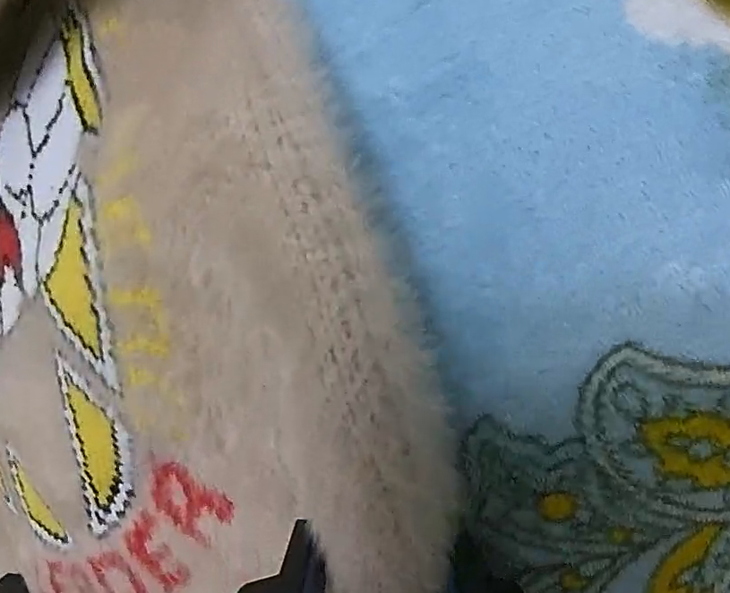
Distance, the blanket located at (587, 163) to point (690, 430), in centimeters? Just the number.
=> 5.1
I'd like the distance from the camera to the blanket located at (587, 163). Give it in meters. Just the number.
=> 0.091
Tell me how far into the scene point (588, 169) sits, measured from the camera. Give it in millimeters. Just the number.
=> 90
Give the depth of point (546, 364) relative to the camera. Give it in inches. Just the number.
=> 3.8
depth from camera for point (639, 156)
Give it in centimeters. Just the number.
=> 8.6
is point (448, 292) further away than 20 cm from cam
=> No
